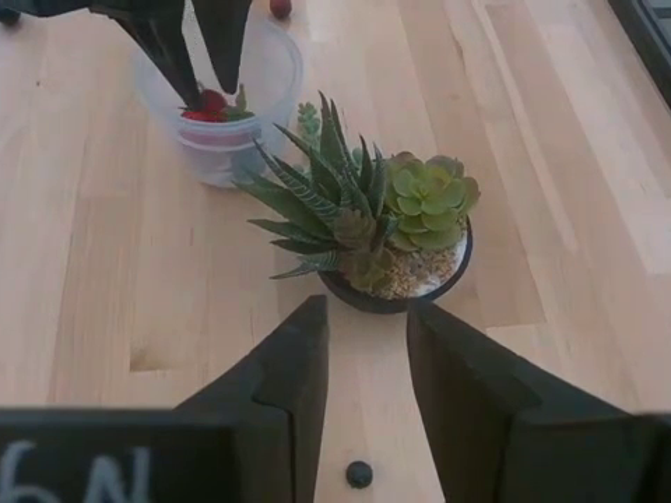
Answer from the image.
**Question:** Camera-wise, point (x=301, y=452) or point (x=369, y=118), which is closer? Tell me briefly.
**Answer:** It looks like point (x=301, y=452) is nearer.

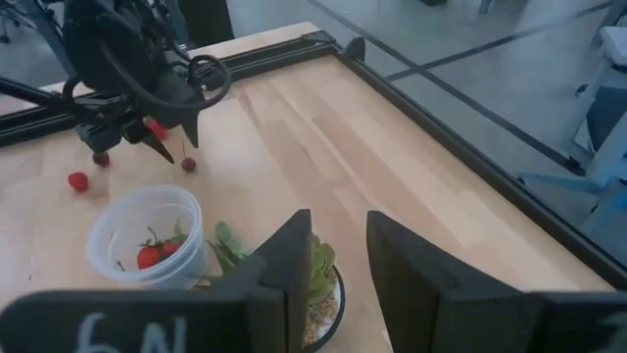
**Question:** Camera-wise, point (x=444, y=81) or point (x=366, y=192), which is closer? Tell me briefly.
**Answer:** It looks like point (x=366, y=192) is nearer.

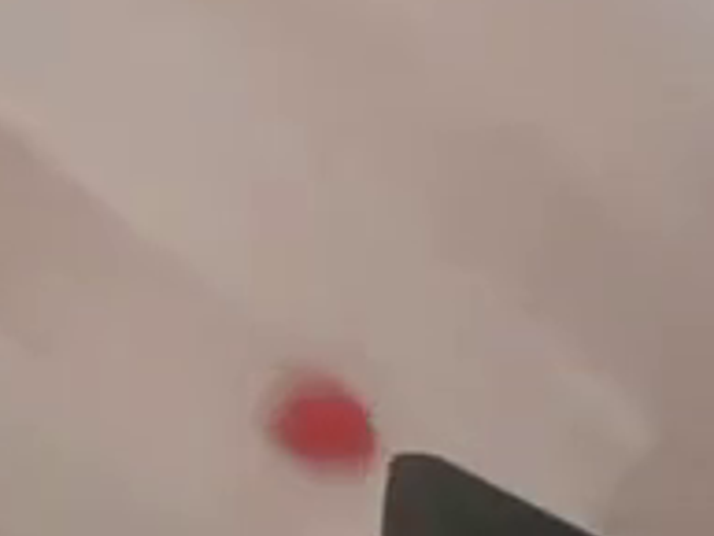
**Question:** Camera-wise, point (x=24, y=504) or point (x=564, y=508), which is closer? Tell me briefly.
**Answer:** It looks like point (x=24, y=504) is nearer.

